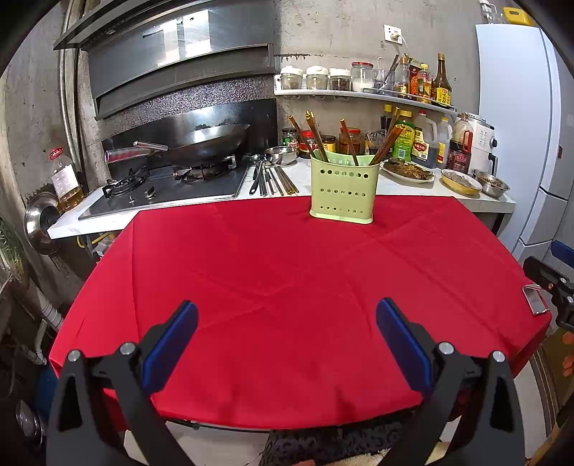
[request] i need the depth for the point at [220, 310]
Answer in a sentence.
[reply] From where the picture was taken, the point at [220, 310] is about 29.5 centimeters away.
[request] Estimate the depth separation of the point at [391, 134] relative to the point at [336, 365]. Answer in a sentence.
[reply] The point at [391, 134] is farther from the camera than the point at [336, 365] by 8.0 centimeters.
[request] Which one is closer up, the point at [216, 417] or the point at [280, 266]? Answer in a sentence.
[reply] Between the point at [216, 417] and the point at [280, 266], the lens is nearest to the point at [216, 417].
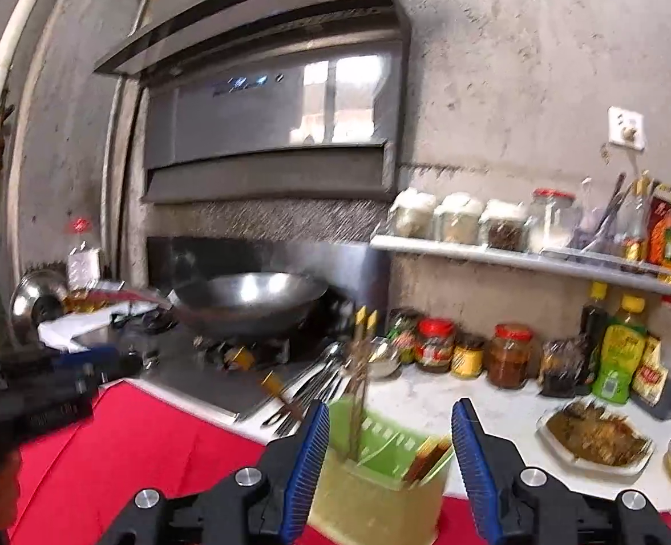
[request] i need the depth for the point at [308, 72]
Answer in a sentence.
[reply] From where the picture was taken, the point at [308, 72] is about 77.0 centimeters away.
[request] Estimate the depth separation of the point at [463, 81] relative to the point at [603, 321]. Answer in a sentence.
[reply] The point at [463, 81] is farther from the camera than the point at [603, 321] by 10.8 centimeters.
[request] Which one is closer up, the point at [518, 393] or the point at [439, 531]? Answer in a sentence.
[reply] Between the point at [518, 393] and the point at [439, 531], the lens is nearest to the point at [439, 531].
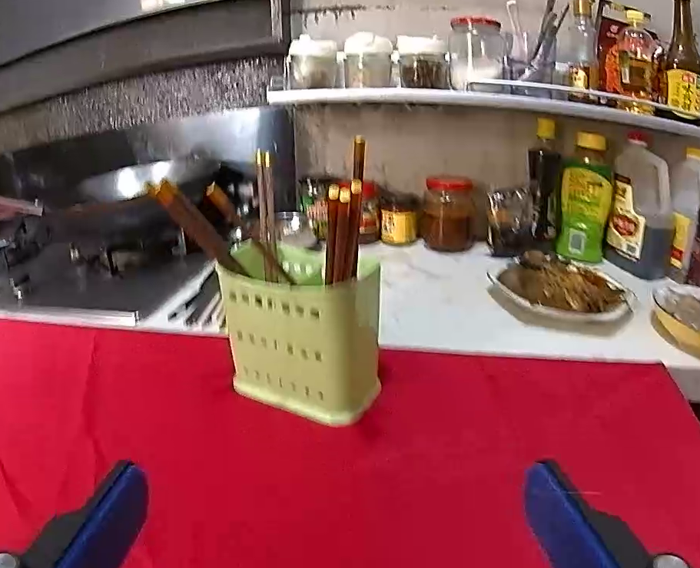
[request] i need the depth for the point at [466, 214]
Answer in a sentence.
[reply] From where the picture was taken, the point at [466, 214] is about 82.2 centimeters away.
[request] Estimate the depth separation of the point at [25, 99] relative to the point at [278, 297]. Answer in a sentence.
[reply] The point at [25, 99] is farther from the camera than the point at [278, 297] by 50.0 centimeters.
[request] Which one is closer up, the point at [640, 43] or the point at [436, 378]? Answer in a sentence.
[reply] Between the point at [640, 43] and the point at [436, 378], the lens is nearest to the point at [436, 378].
